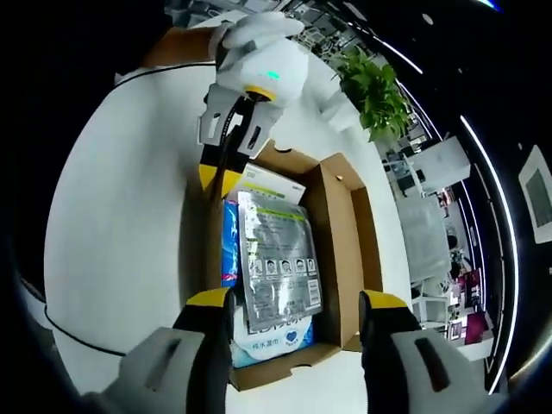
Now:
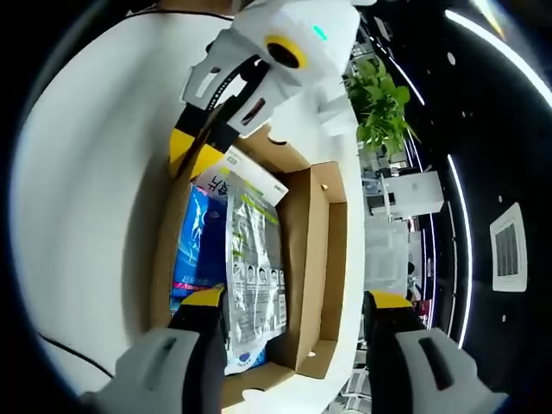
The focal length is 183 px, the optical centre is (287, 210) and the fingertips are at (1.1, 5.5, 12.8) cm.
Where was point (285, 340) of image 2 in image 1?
[326, 318]
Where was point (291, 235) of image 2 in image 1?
[317, 225]
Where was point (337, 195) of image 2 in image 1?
[354, 182]
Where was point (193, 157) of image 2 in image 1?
[219, 181]
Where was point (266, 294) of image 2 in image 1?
[292, 281]
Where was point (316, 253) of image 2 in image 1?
[342, 238]
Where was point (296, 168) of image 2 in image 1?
[307, 168]
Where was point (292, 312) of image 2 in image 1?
[329, 293]
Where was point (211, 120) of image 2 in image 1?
[226, 148]
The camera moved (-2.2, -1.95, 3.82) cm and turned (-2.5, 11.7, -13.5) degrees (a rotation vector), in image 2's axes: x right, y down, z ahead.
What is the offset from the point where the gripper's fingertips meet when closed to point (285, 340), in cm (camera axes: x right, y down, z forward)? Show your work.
Same point in image 1: (326, 318)
Lens distortion: too large to triangulate
Depth by eye ≈ 19.1 cm
Right of the camera ≈ -0.3 cm
Down from the camera ≈ 16.7 cm
From the fingertips = (right, down, depth) - fingertips = (-0.3, 16.7, 19.1) - (1.1, 5.5, 12.8) = (-1.4, 11.2, 6.3) cm
Between the fingers? no
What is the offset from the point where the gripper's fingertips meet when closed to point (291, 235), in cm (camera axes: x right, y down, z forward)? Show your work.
Same point in image 1: (317, 225)
Lens distortion: small
Corrected for the turn = (317, 225) rotated by (2.5, -11.7, 13.5) degrees = (276, 219)
Disparity in y = 219 - 235 = -16 px
Pixels from centre = 219 - 210 = 9 px
Depth = (focal length * move down - pixels from centre * move ahead) / disparity = (183 * (-1.95) - 9 * 3.82) / (-16) = (-356.85 - 34.38) / (-16) = -391.23 / (-16) = 24.5 cm
Right of the camera = (x - centre x) * depth / focal length = (291 - 287) * 24.5 / 183 = 0.5 cm
Down from the camera = (y - centre y) * depth / focal length = (235 - 210) * 24.5 / 183 = 3.3 cm
From the fingertips = (right, down, depth) - fingertips = (0.5, 3.3, 24.5) - (1.1, 5.5, 12.8) = (-0.6, -2.2, 11.7) cm
Between the fingers? no
